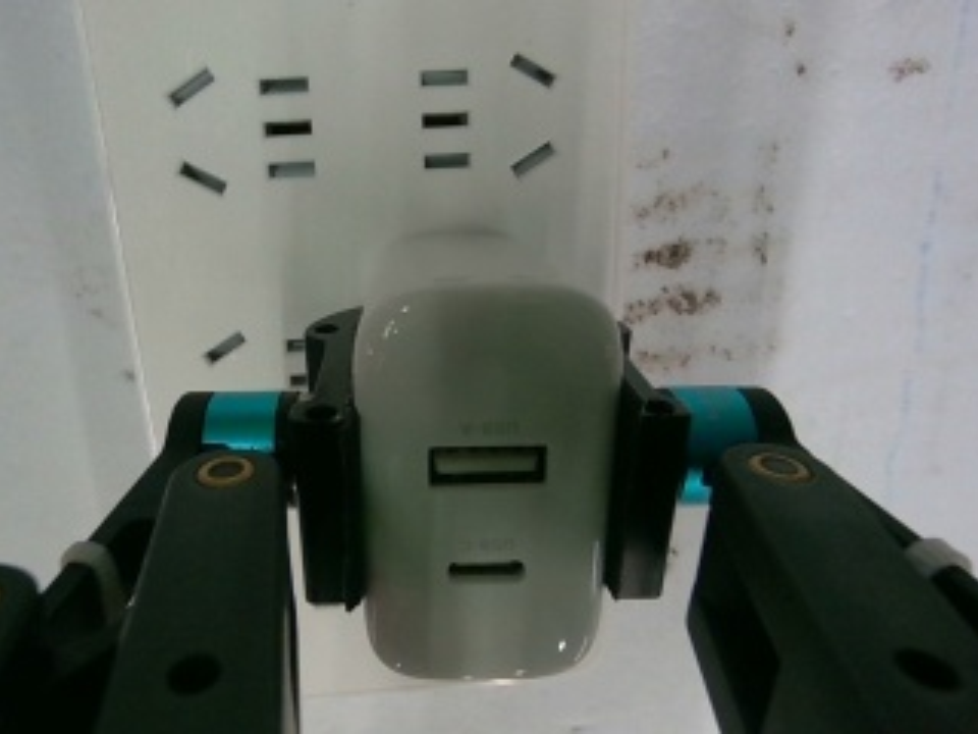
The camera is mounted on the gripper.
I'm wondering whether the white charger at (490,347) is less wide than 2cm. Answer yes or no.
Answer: no
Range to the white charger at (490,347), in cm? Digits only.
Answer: 8.1
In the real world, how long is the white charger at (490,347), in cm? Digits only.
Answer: 6.7
